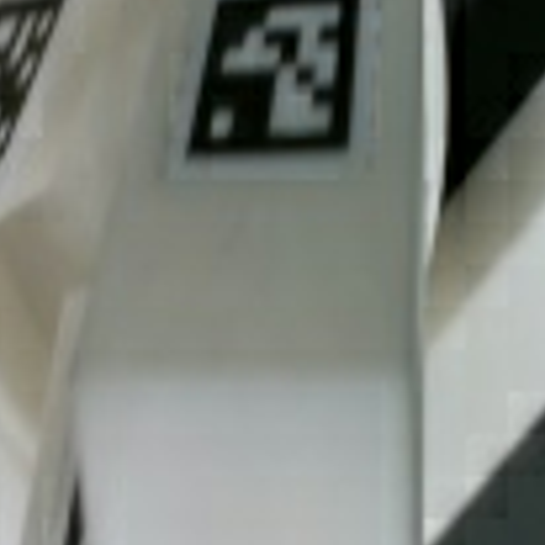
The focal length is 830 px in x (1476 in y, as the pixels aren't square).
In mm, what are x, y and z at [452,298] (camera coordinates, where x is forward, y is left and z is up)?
(166, -36, -3)

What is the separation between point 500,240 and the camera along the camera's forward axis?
162mm

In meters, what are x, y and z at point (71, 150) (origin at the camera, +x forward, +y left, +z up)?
(0.179, 0.043, 0.015)

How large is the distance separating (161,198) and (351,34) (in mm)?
28

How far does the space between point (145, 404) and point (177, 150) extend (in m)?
0.022

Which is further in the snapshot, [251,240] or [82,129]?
[82,129]

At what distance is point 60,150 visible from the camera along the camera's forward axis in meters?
0.159

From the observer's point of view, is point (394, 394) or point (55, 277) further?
point (55, 277)

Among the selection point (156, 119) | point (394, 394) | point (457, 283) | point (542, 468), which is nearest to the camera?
point (394, 394)

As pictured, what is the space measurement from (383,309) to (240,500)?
0.060 ft

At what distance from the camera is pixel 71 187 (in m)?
0.182

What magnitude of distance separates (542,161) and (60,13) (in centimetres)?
9.3

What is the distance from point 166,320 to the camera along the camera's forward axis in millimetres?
88

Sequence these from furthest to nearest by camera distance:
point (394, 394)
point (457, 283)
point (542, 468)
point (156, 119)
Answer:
point (542, 468)
point (457, 283)
point (156, 119)
point (394, 394)

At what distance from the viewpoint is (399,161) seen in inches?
3.74

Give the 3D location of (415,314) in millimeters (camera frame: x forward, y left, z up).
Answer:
(86, -15, -2)

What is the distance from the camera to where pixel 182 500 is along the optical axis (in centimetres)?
8.8

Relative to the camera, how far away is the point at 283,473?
3.34 inches

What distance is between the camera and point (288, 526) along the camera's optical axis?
87 mm

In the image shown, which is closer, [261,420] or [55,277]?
[261,420]

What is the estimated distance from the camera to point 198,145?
10.1 centimetres
